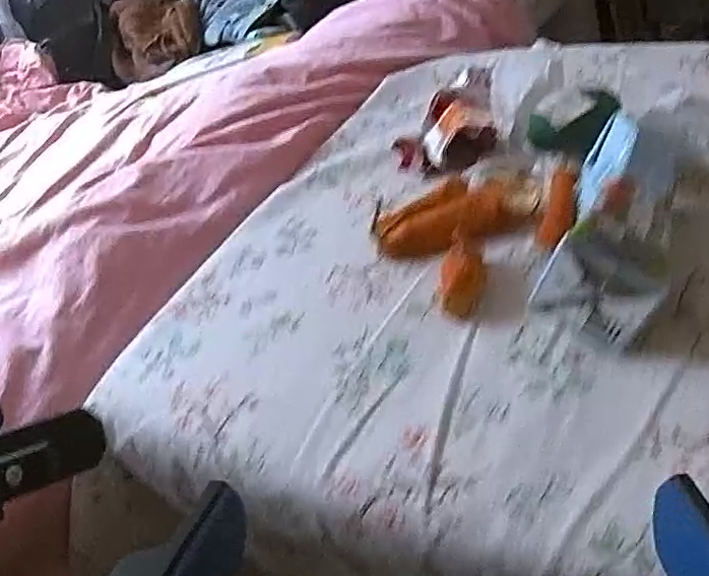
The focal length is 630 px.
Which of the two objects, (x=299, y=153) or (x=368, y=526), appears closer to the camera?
(x=368, y=526)

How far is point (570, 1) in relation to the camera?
1100 mm

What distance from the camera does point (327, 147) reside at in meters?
0.524

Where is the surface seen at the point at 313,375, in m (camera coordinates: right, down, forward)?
(-0.020, 0.041, 0.292)

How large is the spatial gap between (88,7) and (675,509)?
154.7 centimetres

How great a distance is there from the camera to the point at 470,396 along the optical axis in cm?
24.8

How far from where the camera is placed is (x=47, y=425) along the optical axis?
0.535 ft

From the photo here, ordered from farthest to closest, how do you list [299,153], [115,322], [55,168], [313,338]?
[55,168] → [299,153] → [115,322] → [313,338]

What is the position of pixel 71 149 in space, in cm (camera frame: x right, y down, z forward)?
(-38.0, -18.5, 75.9)

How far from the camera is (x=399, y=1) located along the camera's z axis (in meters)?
0.748

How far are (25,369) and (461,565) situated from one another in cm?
32.7

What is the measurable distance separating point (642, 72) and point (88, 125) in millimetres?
754

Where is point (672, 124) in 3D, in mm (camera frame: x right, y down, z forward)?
(152, -83, 269)

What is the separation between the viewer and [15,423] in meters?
0.361

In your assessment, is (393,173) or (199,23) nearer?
(393,173)

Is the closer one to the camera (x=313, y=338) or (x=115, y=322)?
(x=313, y=338)

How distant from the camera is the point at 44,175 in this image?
722 millimetres

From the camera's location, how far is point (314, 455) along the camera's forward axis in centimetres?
24.8

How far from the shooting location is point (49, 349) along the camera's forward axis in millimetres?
394

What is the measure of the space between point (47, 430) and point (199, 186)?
14.02 inches

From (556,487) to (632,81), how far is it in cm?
38.7

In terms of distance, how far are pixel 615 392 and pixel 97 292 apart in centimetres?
34.8

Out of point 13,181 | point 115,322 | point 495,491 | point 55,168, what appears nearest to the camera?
point 495,491
